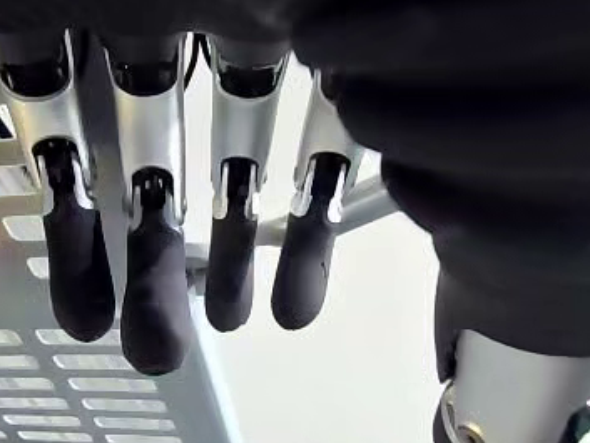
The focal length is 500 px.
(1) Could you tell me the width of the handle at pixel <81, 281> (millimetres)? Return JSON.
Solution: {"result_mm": 15}
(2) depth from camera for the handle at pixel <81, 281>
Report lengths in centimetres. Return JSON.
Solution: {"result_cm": 13.6}
